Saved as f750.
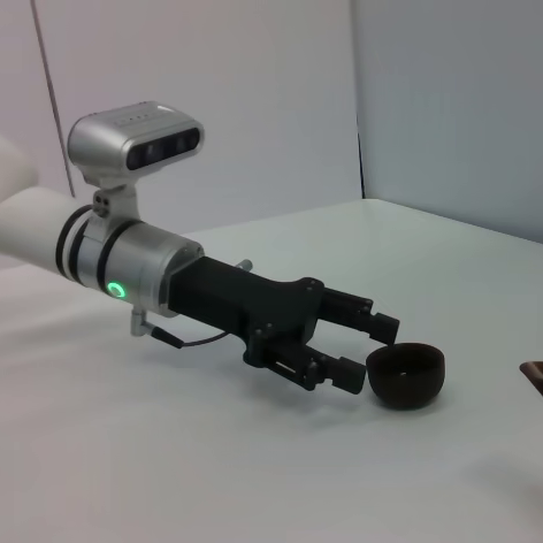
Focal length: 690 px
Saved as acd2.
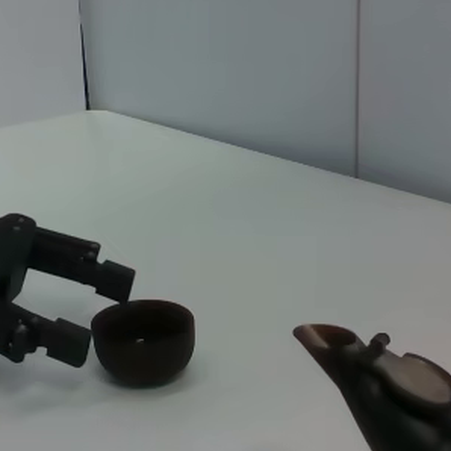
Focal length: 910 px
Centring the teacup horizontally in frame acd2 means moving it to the right.
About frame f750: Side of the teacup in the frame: right.
